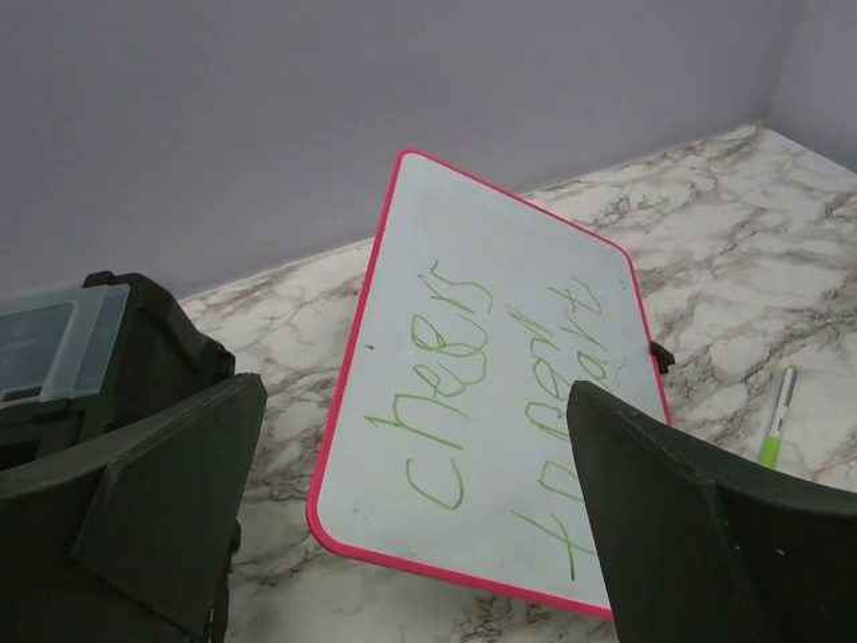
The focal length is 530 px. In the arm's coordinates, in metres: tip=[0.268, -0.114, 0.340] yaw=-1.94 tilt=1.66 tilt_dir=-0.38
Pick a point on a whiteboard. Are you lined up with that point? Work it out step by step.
Whiteboard: at (496, 304)
Spot straight below the gripper: below the picture
Offset right in the picture: about 0.046 m
Offset up in the picture: about 0.250 m
Picture right, in the arm's axes = (cos(yaw), sin(yaw)) = (cos(-1.94), sin(-1.94)) = (-0.361, -0.933)
Picture up, in the arm's axes = (-sin(yaw), cos(yaw)) = (0.933, -0.361)
Move = offset right * picture right + offset up * picture up = 0.046 * (-0.361, -0.933) + 0.250 * (0.933, -0.361) = (0.217, -0.133) m
Goal = tip + move = (0.268, -0.114) + (0.217, -0.133) = (0.485, -0.247) m
Distance to move = sqrt(0.217^2 + (-0.133)^2) = 0.255 m
Lined up (within 0.02 m)? 0.255 >= 0.02, so no
